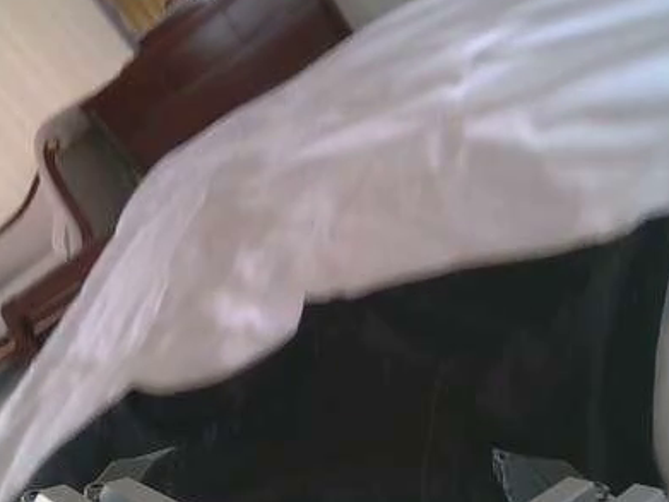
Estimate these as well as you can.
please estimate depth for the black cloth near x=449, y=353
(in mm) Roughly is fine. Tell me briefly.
Roughly 357 mm from the viewpoint.
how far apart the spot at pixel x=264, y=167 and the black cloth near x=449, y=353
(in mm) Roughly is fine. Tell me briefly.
Looks like 630 mm.
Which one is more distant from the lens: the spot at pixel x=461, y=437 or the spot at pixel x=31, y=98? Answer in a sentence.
That would be the spot at pixel x=31, y=98.
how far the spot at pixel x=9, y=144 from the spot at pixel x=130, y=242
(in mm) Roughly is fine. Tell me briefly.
Looks like 2738 mm.
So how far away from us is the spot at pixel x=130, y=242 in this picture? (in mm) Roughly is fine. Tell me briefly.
Estimated at 1135 mm.
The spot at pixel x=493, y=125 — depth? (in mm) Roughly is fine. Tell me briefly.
562 mm from the camera.
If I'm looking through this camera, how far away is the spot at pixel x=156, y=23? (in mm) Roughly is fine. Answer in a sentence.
The spot at pixel x=156, y=23 sits about 3229 mm away.
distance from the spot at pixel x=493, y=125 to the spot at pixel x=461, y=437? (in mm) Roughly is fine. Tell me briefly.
roughly 333 mm
